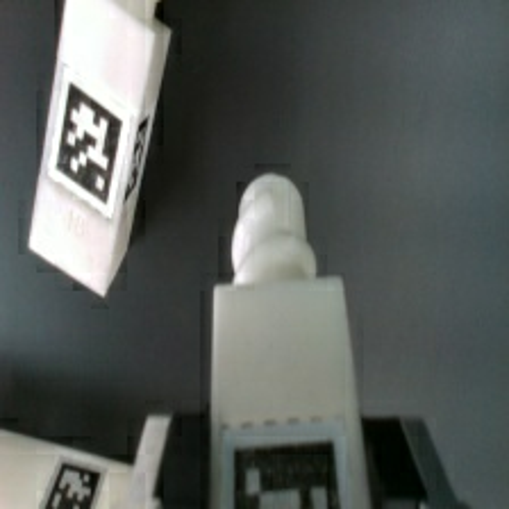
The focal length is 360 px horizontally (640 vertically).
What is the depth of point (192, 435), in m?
0.078
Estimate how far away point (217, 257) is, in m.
0.175
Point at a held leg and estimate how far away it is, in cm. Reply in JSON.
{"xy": [285, 341], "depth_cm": 7.4}
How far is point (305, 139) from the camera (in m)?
0.166
